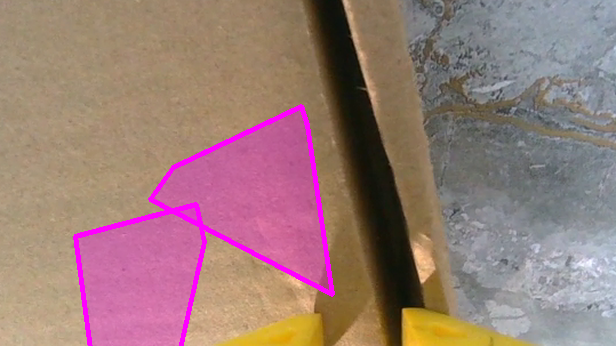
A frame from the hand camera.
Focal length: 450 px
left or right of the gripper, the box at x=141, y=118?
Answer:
left
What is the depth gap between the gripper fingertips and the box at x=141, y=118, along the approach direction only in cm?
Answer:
5.1
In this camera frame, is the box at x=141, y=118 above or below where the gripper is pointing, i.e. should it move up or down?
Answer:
up
